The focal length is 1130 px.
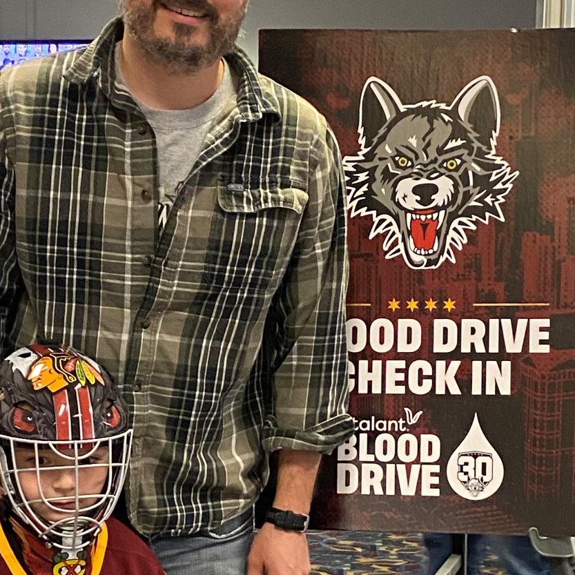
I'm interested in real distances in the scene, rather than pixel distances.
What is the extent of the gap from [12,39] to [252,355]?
10641mm

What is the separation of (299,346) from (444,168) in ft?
1.48

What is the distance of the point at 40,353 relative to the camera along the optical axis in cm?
141

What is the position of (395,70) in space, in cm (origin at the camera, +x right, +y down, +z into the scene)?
(18, -37, 191)

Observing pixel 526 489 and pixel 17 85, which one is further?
pixel 526 489

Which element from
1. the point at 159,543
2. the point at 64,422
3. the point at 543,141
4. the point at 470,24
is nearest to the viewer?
the point at 64,422

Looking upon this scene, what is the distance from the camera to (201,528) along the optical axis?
5.24ft

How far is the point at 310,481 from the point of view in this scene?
1.68 metres

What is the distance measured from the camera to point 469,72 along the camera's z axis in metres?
1.90

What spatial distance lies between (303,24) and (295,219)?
953cm

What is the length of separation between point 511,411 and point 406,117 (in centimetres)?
53

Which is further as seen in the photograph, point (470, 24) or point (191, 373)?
point (470, 24)

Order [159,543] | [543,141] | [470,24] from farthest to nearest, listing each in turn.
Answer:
[470,24]
[543,141]
[159,543]

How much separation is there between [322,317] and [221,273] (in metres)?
0.18

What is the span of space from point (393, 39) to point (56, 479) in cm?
97

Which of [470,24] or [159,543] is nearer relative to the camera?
[159,543]

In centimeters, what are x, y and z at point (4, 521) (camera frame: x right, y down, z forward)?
(-35, 29, 142)

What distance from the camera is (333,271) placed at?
1.68 meters

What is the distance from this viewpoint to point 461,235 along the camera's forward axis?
1910mm

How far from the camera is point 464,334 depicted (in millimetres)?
1910

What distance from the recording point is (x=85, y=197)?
1545 mm

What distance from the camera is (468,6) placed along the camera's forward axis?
403 inches

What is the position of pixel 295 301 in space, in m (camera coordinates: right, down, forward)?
(0.01, 0.02, 1.66)
